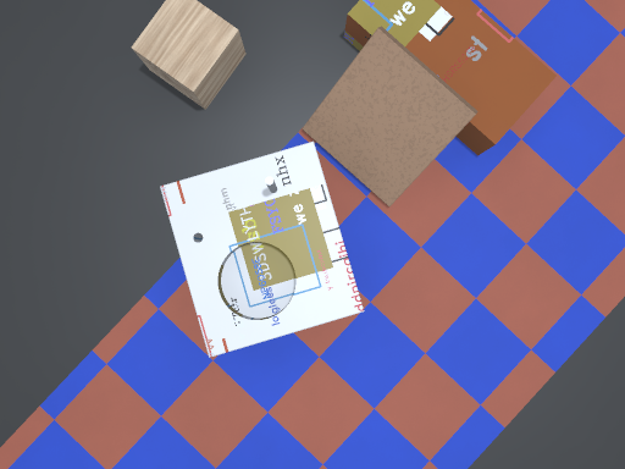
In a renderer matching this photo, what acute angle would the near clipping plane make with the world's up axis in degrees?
88
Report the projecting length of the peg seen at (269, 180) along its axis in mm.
40
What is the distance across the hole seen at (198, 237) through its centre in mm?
6
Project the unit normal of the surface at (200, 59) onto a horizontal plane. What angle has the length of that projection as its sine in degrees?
0
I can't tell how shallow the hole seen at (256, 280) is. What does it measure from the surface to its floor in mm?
14
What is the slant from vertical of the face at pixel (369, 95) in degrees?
56
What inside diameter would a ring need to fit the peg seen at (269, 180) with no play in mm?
5
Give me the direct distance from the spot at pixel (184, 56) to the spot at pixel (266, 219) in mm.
105
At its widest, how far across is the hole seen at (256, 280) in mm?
45
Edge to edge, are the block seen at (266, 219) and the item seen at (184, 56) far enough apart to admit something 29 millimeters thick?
yes
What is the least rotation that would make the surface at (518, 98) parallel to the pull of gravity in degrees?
90
